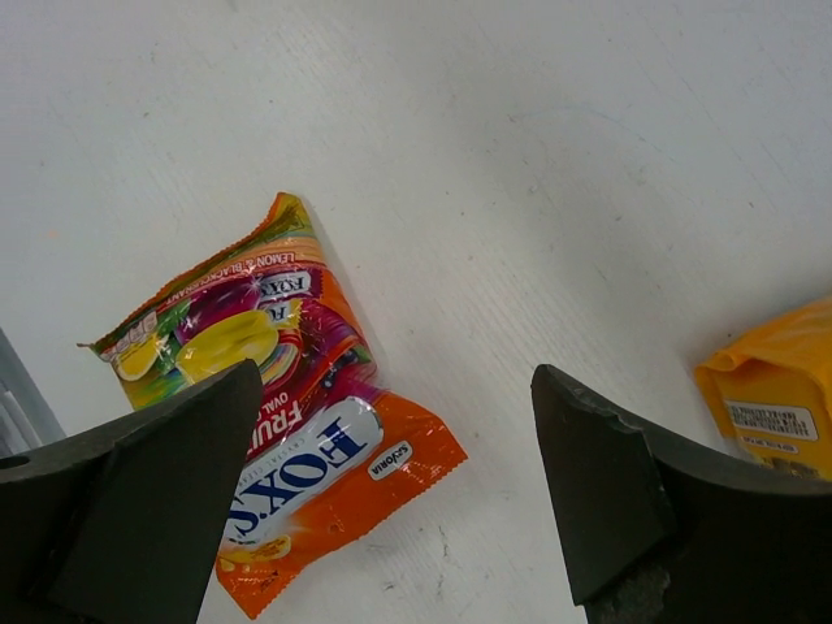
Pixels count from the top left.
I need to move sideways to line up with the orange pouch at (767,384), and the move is 15.1 cm right.
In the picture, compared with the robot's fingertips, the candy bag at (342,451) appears lower.
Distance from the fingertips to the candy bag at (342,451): 9.0 cm.
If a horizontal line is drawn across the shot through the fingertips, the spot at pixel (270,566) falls below it.
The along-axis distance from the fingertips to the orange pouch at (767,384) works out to 3.0 cm.
